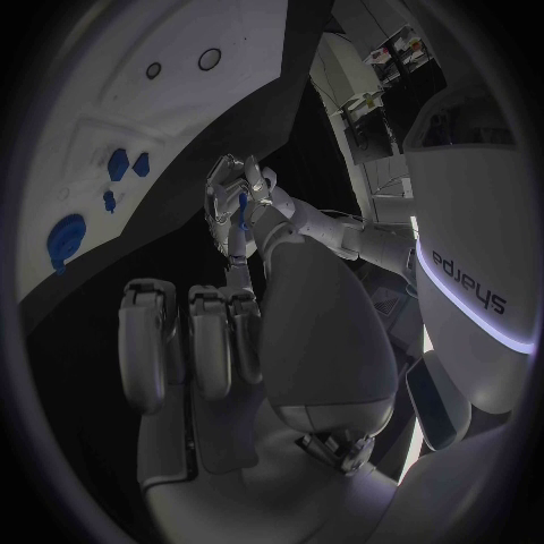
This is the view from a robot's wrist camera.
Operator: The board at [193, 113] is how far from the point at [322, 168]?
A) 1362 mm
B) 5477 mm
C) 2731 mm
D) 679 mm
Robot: A)
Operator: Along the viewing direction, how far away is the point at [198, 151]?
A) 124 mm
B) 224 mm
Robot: B)
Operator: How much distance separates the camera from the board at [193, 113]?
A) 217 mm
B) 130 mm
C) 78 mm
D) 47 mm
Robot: B)
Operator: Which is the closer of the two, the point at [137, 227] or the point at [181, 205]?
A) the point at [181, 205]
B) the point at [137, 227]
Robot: B)
